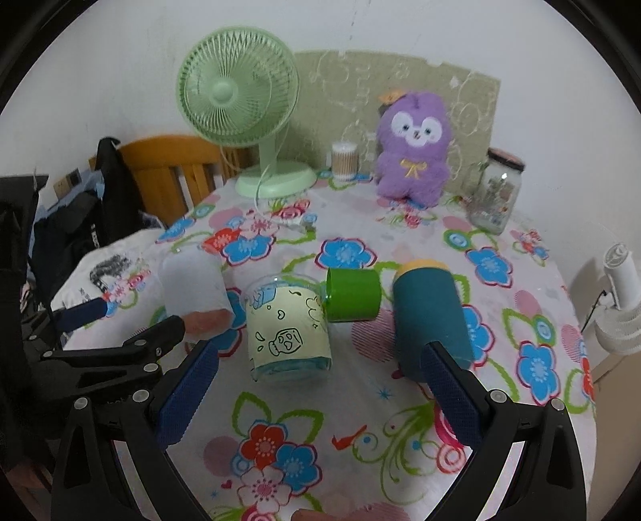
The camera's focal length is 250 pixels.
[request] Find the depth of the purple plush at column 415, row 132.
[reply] 35.3 cm
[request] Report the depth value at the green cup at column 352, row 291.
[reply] 21.6 cm
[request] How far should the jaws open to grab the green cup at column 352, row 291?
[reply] 5.0 cm
